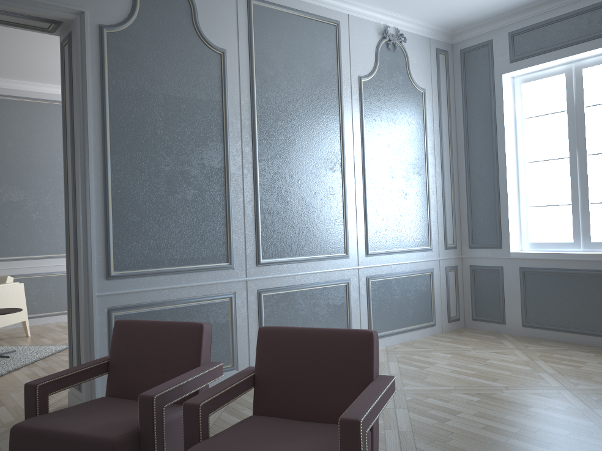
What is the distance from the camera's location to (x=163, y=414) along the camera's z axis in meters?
1.81

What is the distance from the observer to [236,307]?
356cm

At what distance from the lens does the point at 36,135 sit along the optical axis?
6.20m

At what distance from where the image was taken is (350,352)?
6.17 feet

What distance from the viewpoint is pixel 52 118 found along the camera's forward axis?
6.31 m

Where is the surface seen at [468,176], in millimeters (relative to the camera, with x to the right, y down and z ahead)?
(1538, -453, 4971)

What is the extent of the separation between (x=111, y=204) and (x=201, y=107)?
2.80 feet

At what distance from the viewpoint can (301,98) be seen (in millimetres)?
3939

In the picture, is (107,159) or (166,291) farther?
(166,291)

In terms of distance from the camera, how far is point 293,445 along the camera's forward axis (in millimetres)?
1600

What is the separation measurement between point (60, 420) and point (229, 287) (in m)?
1.71

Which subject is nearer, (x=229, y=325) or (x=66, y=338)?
(x=229, y=325)

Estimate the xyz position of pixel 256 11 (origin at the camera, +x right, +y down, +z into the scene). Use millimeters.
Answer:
(-310, -1477, 3709)

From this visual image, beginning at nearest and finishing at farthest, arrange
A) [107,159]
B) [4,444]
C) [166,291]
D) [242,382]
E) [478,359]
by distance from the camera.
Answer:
[242,382], [4,444], [107,159], [166,291], [478,359]

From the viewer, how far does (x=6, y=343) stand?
5144mm

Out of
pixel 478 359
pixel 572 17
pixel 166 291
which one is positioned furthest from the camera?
pixel 572 17

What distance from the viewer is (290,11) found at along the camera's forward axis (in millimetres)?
3883

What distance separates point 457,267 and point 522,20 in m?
2.21

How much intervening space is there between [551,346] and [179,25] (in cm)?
357

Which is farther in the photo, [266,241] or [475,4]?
[475,4]

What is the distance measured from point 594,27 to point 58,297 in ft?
19.6

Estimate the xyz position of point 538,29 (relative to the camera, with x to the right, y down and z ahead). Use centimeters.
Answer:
(195, -161, 441)

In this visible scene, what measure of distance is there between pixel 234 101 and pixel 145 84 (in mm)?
605
